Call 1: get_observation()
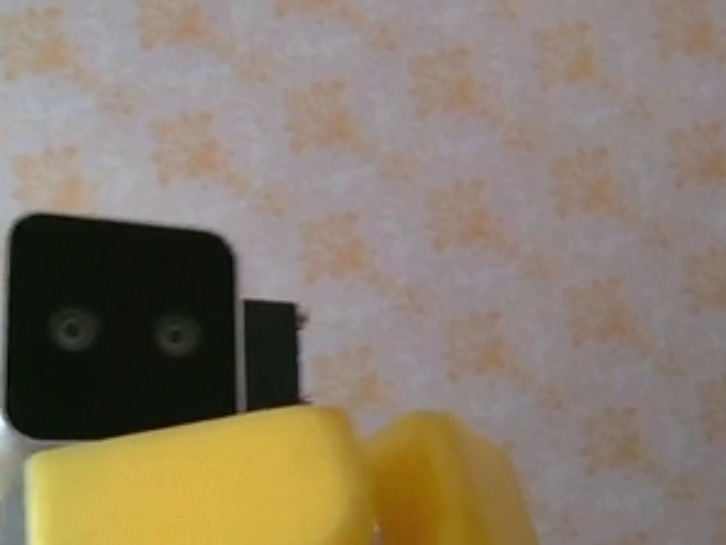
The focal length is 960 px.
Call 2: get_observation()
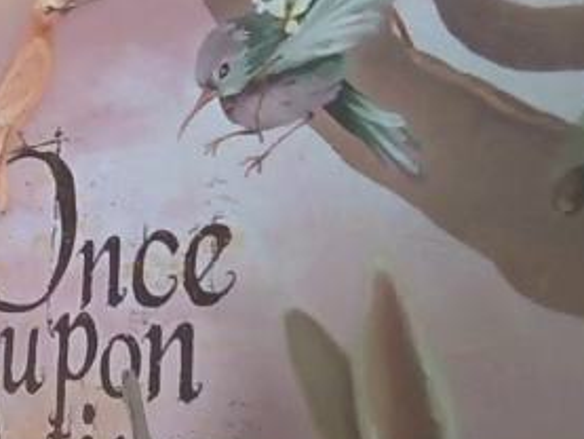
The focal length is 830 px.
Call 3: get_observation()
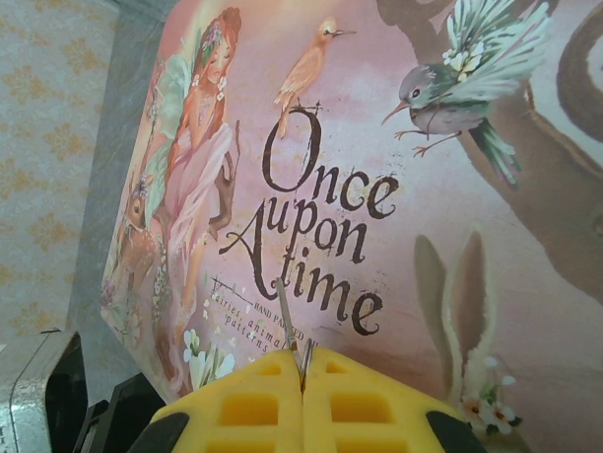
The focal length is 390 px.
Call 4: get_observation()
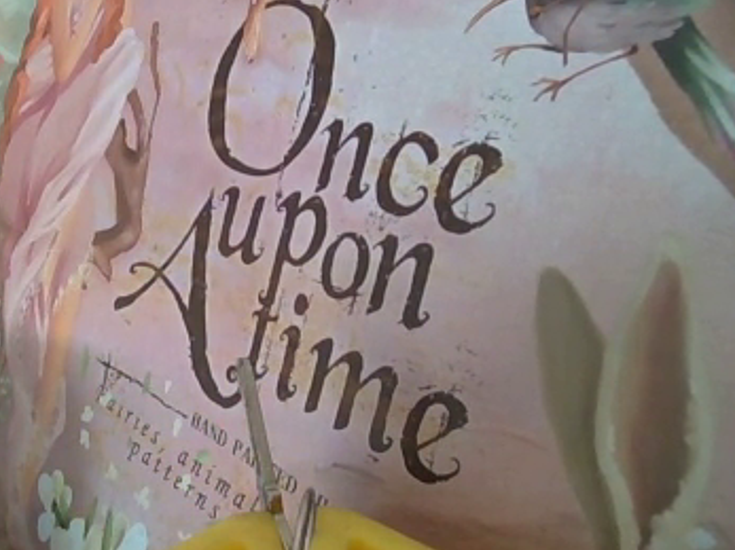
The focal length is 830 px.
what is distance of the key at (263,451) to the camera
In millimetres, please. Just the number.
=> 109
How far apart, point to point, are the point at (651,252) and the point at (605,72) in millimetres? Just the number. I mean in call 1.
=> 137
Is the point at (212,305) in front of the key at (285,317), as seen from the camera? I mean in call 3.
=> no
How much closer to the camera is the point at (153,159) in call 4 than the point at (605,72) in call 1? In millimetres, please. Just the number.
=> 582
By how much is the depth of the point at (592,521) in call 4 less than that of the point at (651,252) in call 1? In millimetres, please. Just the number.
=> 622
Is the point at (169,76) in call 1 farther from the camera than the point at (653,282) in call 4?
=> yes
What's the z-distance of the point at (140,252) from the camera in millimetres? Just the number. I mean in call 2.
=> 112
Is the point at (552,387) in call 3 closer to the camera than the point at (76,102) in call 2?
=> yes
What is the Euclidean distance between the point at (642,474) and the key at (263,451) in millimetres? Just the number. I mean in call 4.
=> 50
